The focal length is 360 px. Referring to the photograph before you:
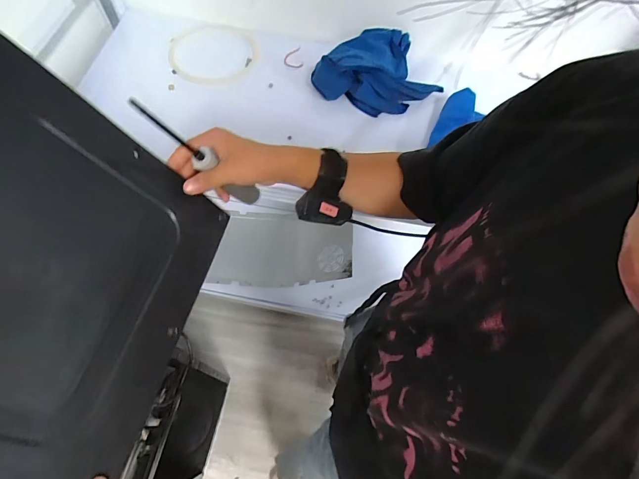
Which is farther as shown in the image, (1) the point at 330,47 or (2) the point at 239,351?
(2) the point at 239,351

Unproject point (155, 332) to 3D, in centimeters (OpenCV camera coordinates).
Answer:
(-16.4, 9.3, 36.2)

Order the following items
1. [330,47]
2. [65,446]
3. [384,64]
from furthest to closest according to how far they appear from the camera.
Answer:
[330,47] > [384,64] > [65,446]

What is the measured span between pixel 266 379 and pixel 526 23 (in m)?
1.271

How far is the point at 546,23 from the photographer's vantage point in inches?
27.59

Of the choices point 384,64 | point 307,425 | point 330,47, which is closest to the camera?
point 384,64

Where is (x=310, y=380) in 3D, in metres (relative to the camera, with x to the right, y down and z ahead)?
(-0.032, 0.516, 1.319)

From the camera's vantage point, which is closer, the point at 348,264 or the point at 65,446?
the point at 65,446

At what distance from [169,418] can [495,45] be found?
3.362ft

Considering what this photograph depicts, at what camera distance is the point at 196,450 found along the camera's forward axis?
47.07 inches

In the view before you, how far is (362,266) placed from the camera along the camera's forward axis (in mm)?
1324

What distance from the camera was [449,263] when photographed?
317 millimetres

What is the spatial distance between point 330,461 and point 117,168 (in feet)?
1.787

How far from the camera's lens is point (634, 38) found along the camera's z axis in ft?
2.395

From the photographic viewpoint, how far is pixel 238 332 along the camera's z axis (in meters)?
1.394

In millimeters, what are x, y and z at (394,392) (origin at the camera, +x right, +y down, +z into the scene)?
(69, 140, 332)

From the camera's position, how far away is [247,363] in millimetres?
1347

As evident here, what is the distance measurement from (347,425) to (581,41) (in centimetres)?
86.0

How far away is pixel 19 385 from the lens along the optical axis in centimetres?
26.4

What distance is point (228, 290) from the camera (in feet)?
4.374

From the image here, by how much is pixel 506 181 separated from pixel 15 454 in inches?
16.67

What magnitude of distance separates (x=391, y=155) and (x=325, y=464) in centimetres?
51.6
